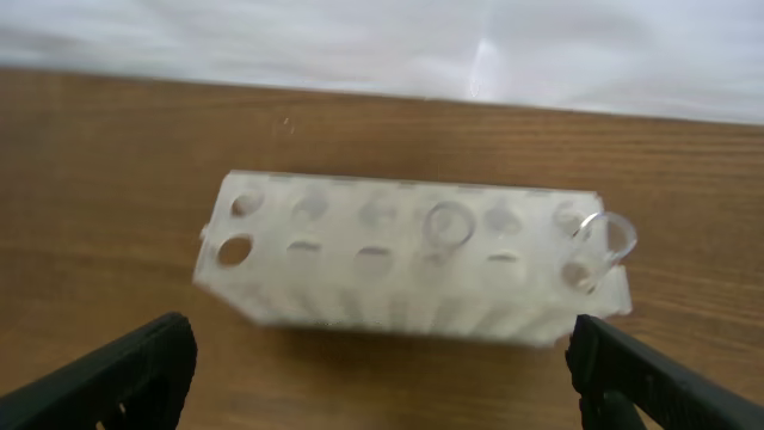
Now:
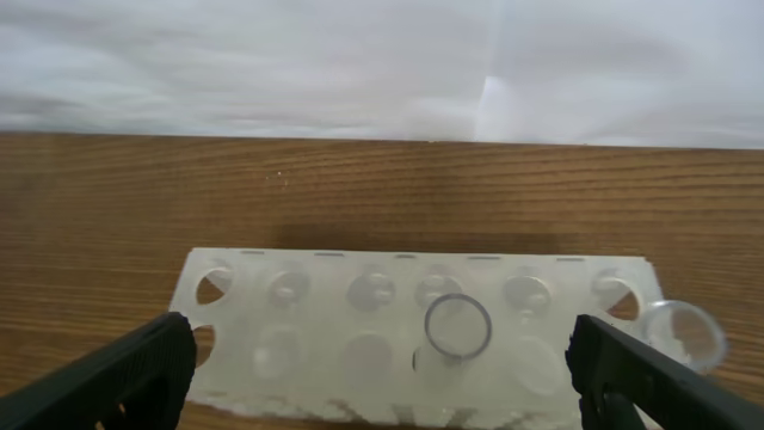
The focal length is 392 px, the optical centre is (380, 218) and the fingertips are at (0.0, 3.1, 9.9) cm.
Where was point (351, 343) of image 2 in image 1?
[361, 251]
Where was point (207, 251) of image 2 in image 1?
[240, 175]
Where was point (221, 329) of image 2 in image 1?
[256, 236]
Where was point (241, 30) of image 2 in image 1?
out of view
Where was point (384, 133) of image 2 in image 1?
[385, 88]
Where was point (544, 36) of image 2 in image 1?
[534, 7]
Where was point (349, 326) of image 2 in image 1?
[360, 238]
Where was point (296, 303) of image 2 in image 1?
[317, 219]
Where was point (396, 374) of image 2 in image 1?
[398, 272]
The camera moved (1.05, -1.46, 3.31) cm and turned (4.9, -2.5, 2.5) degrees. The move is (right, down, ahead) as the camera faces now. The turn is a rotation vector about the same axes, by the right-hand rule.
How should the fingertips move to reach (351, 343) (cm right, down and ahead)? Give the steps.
Same point in image 1: (361, 251)
Lens distortion: small
Without the rotation = (361, 251) rotated by (-4.9, 2.5, -2.5) degrees = (380, 285)
Disparity in y = 285 - 343 = -58 px
Pixels from centre = 285 - 218 = 67 px
Depth = (focal length · move down - pixels from centre · move ahead) / disparity = (392 · (-1.46) - 67 · 3.31) / (-58) = (-572.32 - 221.77) / (-58) = -794.09 / (-58) = 13.7 cm
Right of the camera = (x - centre x) · depth / focal length = (351 - 380) · 13.7 / 392 = -1.0 cm
Down from the camera = (y - centre y) · depth / focal length = (343 - 218) · 13.7 / 392 = 4.4 cm
Offset = (right, down, depth) - fingertips = (-1.0, 4.4, 13.7) - (0.0, 3.1, 9.9) = (-1.0, 1.3, 3.8) cm
Is that point where the fingertips would close? no
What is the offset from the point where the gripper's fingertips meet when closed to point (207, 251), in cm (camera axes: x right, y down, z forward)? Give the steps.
Same point in image 1: (240, 175)
Lens distortion: small
Without the rotation = (240, 175) rotated by (-4.9, 2.5, -2.5) degrees = (259, 215)
Disparity in x = 259 - 207 = 52 px
Pixels from centre = 259 - 380 = -121 px
Depth = (focal length · move right - pixels from centre · move ahead) / disparity = (392 · 1.05 - (-121) · 3.31) / 52 = (411.6 - (-400.51)) / 52 = 812.11 / 52 = 15.6 cm
Right of the camera = (x - centre x) · depth / focal length = (207 - 380) · 15.6 / 392 = -6.9 cm
Down from the camera = (y - centre y) · depth / focal length = (251 - 218) · 15.6 / 392 = 1.3 cm
Offset = (right, down, depth) - fingertips = (-6.9, 1.3, 15.6) - (0.0, 3.1, 9.9) = (-6.9, -1.8, 5.7) cm
Is that point where the fingertips would close? no
